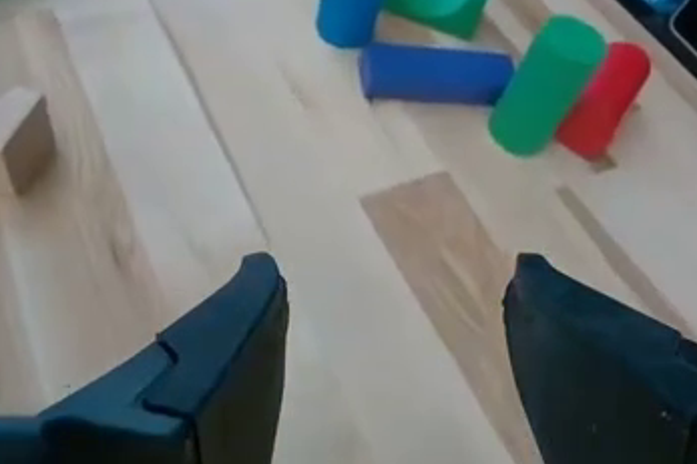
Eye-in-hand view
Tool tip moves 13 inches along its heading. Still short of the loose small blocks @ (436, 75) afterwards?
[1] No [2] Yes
[1] No

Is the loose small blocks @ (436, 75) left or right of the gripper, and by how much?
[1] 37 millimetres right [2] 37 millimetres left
[1] 37 millimetres right

